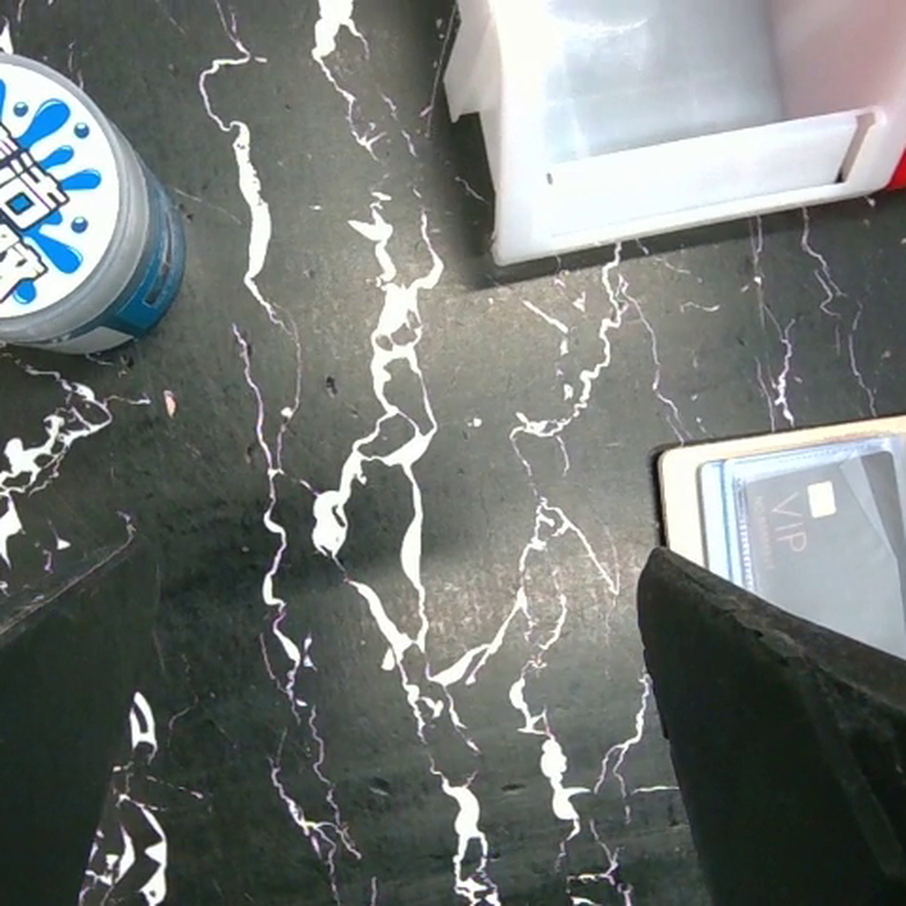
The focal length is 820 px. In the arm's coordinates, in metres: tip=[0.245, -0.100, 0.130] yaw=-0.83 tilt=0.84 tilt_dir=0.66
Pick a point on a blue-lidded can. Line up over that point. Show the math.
Blue-lidded can: pixel (6, 199)
Spot straight below the gripper: (365, 502)
Gap right in the picture ~ -0.085 m
Gap up in the picture ~ 0.076 m
Picture right, in the arm's axes = (cos(yaw), sin(yaw)) = (cos(-0.83), sin(-0.83)) = (0.675, -0.738)
Picture up, in the arm's axes = (-sin(yaw), cos(yaw)) = (0.738, 0.675)
Move = gap right * picture right + gap up * picture up = -0.085 * (0.675, -0.738) + 0.076 * (0.738, 0.675) = (-0.001, 0.114) m
Goal = tip + move = (0.245, -0.100) + (-0.001, 0.114) = (0.244, 0.014) m
Length of the move = sqrt((-0.001)**2 + 0.114**2) = 0.114 m
Lined up before the move (within 0.02 m)? 0.114 >= 0.02, so no
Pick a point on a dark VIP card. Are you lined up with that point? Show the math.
Dark VIP card: pixel (827, 538)
Spot straight below the gripper: (365, 502)
Gap right in the picture ~ 0.156 m
Gap up in the picture ~ -0.014 m
Picture right, in the arm's axes = (cos(yaw), sin(yaw)) = (cos(-0.83), sin(-0.83)) = (0.675, -0.738)
Picture up, in the arm's axes = (-sin(yaw), cos(yaw)) = (0.738, 0.675)
Move = gap right * picture right + gap up * picture up = 0.156 * (0.675, -0.738) + (-0.014) * (0.738, 0.675) = (0.095, -0.125) m
Goal = tip + move = (0.245, -0.100) + (0.095, -0.125) = (0.340, -0.225) m
Length of the move = sqrt(0.095**2 + (-0.125)**2) = 0.157 m
Lined up (within 0.02 m)? 0.157 >= 0.02, so no
